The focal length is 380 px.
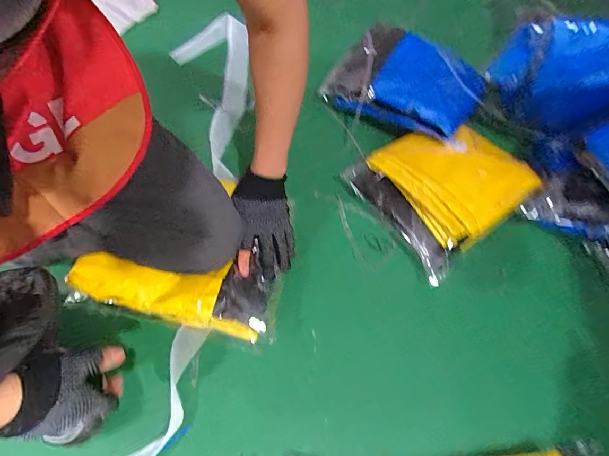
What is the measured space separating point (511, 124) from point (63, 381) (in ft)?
2.782

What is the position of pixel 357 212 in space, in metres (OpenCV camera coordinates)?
(0.099, -0.029, 0.698)

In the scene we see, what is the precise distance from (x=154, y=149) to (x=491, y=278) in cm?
58.9

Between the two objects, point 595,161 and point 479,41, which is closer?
point 595,161

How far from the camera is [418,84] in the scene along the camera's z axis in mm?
741

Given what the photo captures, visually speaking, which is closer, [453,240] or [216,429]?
[216,429]

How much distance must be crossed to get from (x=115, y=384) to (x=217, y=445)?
187 millimetres

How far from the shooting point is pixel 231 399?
1.815 ft

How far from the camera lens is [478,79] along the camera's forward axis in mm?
776

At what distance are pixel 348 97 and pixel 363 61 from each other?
0.077 m

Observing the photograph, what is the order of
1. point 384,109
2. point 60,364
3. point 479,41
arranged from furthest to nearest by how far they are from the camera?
1. point 479,41
2. point 384,109
3. point 60,364

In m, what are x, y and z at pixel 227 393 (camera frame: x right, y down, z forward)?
(-0.114, 0.245, 0.557)

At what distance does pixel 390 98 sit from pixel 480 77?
8.77 inches

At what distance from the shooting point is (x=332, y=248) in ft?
2.215

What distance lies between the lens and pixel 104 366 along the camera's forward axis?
38.9 cm

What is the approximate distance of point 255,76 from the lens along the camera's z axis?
46.0 centimetres

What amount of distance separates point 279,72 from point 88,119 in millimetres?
223

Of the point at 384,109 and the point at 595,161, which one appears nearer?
the point at 595,161

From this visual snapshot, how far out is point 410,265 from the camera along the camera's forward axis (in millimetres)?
653

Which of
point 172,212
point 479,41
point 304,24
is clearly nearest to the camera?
point 304,24

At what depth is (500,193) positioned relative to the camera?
0.661 meters

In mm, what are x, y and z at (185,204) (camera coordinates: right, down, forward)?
(-152, -30, 478)

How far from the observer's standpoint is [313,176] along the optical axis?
28.49 inches
